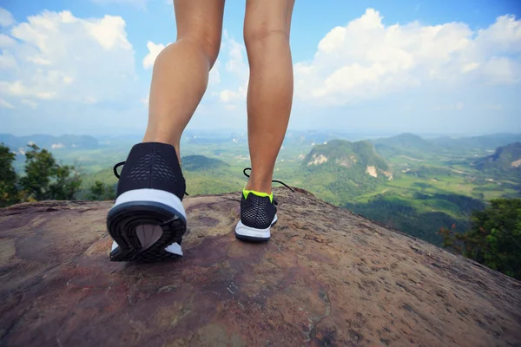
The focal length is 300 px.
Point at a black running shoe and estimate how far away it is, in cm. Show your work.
Pixel: (148, 206)
Edges: (141, 260), (155, 142)
Apparent span = √((155 - 141)² + (260 - 142)²) = 119 px
Actual span ≈ 15.0 cm
Distance from the camera = focal length × actual span / apparent span = 300 × 15.0 / 119 = 37.8 cm
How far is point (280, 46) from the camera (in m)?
0.42
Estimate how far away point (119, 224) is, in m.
0.36
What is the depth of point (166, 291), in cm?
38.3
